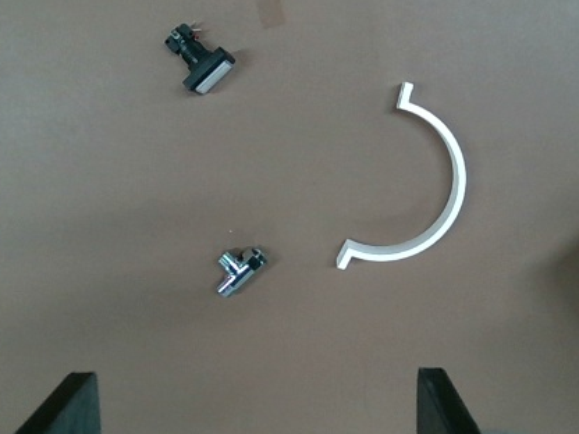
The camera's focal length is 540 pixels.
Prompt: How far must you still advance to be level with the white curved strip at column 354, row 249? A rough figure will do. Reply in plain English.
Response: Measured along the approach axis, the fingertips are short of the white curved strip at column 354, row 249 by 0.38 m.

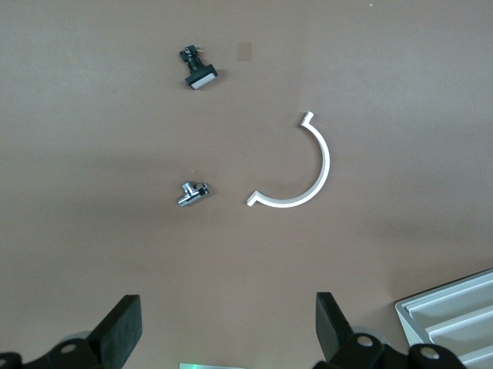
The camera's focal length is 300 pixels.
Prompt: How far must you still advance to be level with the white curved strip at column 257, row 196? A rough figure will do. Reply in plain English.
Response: Measured along the approach axis, the fingertips are short of the white curved strip at column 257, row 196 by 0.38 m.

